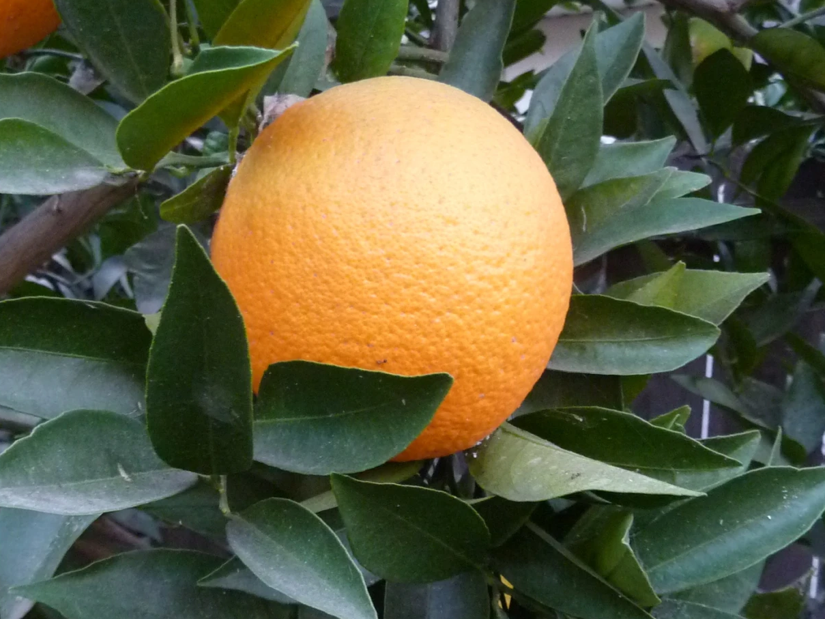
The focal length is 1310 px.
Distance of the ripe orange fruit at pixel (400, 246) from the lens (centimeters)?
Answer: 27.3 cm
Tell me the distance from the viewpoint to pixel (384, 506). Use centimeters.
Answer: 28.8 cm
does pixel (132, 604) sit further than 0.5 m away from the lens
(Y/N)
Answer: N
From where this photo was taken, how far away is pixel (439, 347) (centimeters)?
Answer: 27.9 cm
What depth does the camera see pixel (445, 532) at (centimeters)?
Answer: 29.7 cm
